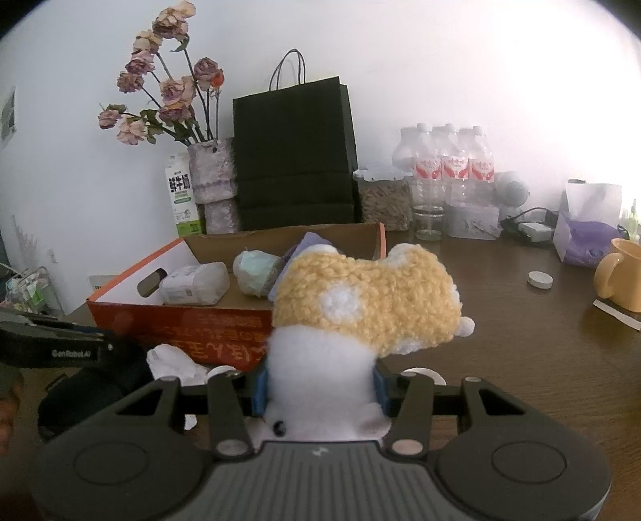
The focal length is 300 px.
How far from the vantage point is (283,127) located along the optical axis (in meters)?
0.544

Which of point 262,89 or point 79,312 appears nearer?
point 79,312

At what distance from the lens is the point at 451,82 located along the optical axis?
0.498 m

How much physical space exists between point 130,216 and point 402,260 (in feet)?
3.476

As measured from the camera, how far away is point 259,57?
56.1cm

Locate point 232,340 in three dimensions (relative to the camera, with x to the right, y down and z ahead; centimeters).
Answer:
(-7.5, 4.3, 24.1)

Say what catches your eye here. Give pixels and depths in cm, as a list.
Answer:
- plush toy (360,304): 12.2 cm

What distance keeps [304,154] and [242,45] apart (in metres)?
0.387

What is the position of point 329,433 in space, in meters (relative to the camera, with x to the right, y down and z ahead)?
(0.003, 0.050, 0.095)

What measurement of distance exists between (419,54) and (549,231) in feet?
1.564

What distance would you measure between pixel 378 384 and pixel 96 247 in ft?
4.415

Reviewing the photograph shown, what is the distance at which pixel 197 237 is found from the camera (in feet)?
1.517

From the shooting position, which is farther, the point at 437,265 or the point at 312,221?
the point at 312,221

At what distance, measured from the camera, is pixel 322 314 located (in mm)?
120

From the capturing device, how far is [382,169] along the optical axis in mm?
590

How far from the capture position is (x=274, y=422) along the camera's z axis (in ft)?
0.329

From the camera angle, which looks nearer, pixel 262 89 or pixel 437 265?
pixel 437 265

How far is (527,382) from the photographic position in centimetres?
20.1
